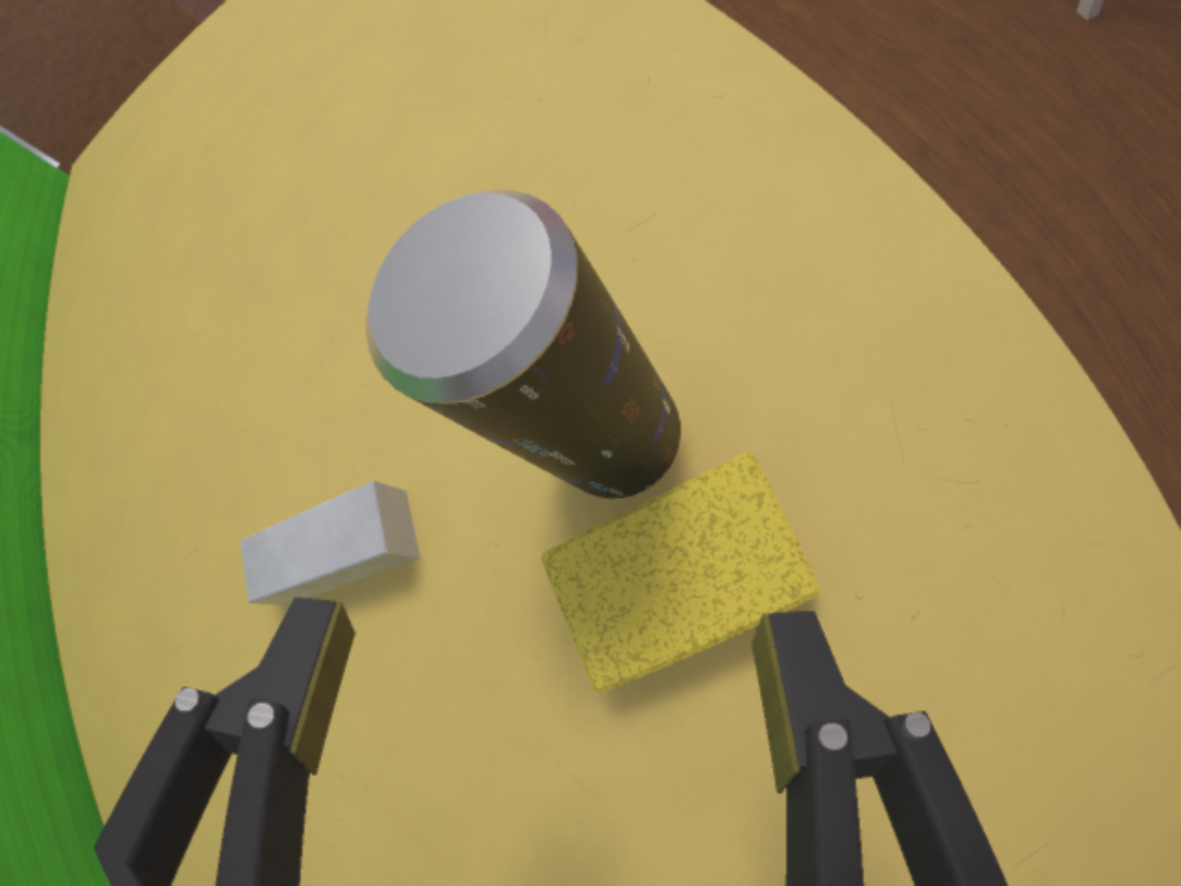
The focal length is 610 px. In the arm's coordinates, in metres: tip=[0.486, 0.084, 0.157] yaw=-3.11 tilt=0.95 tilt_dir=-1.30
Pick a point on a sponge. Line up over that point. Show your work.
Sponge: at (678, 573)
Spot straight below the gripper: (661, 614)
Gap right in the picture ≈ 0.005 m
Gap up in the picture ≈ 0.015 m
Picture right, in the arm's axes = (cos(yaw), sin(yaw)) = (cos(-3.11), sin(-3.11)) = (-1.000, -0.032)
Picture up, in the arm's axes = (-sin(yaw), cos(yaw)) = (0.032, -1.000)
Move = gap right × picture right + gap up × picture up = 0.005 × (-1.000, -0.032) + 0.015 × (0.032, -1.000) = (-0.005, -0.015) m
Goal = tip + move = (0.486, 0.084) + (-0.005, -0.015) = (0.481, 0.069) m
Length of the move = √((-0.005)² + (-0.015)²) = 0.016 m
Lined up before moving (within 0.02 m)? 0.016 < 0.02, so yes
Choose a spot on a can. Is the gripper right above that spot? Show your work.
Can: at (521, 344)
Spot straight below the gripper: (661, 614)
Gap right in the picture ≈ -0.006 m
Gap up in the picture ≈ 0.054 m
Picture right, in the arm's axes = (cos(yaw), sin(yaw)) = (cos(-3.11), sin(-3.11)) = (-1.000, -0.032)
Picture up, in the arm's axes = (-sin(yaw), cos(yaw)) = (0.032, -1.000)
Move = gap right × picture right + gap up × picture up = -0.006 × (-1.000, -0.032) + 0.054 × (0.032, -1.000) = (0.008, -0.054) m
Goal = tip + move = (0.486, 0.084) + (0.008, -0.054) = (0.494, 0.030) m
Length of the move = √(0.008² + (-0.054)²) = 0.055 m
Lined up (within 0.02 m)? 0.055 ≥ 0.02, so no
